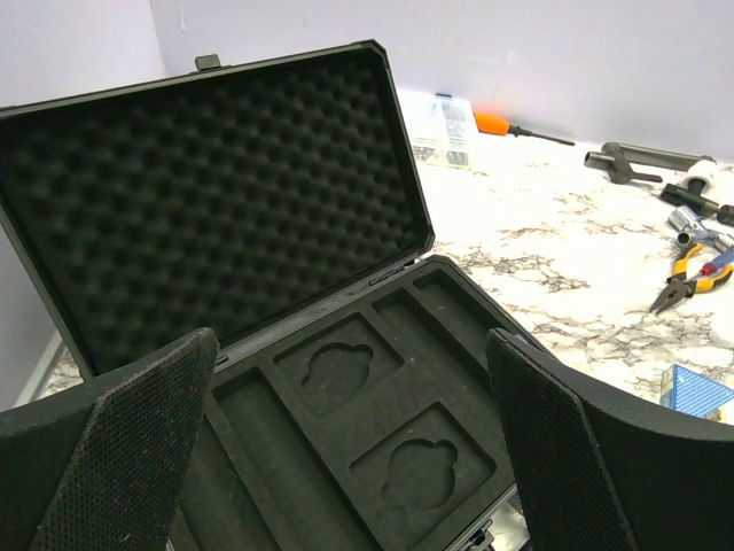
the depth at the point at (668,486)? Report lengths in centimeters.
6.1 centimeters.
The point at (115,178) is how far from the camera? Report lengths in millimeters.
I'd estimate 326 millimeters.
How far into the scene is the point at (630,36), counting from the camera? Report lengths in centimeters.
I'd estimate 64.8 centimeters.
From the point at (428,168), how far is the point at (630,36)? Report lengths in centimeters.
Just about 35.1 centimeters.
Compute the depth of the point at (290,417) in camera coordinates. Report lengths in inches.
13.4 inches.
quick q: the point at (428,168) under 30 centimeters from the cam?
No.
